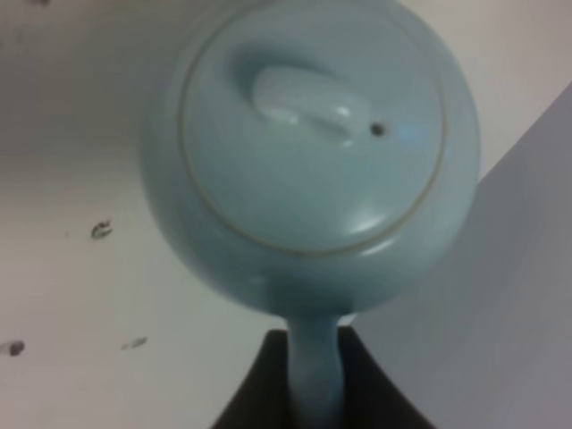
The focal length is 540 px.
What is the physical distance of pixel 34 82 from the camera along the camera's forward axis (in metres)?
0.176

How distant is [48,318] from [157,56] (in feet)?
0.492

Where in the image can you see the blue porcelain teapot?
(304, 161)

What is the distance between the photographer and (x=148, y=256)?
0.909 ft

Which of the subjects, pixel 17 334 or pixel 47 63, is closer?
pixel 47 63

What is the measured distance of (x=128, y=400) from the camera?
14.98 inches

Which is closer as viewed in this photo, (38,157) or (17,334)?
(38,157)

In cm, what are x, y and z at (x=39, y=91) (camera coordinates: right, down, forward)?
(-8.1, -4.0, 17.9)

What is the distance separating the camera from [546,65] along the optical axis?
35.1cm

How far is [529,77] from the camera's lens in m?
0.350

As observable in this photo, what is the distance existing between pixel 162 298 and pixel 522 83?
0.260 metres

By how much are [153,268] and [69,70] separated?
13.1cm

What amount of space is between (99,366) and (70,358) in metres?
0.028

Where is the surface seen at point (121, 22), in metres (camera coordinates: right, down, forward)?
(-0.053, -0.062, 0.176)

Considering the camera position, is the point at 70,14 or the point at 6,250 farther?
the point at 6,250

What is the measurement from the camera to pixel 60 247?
23.8cm

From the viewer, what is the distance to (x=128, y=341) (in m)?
0.328

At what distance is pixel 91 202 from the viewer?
9.00 inches
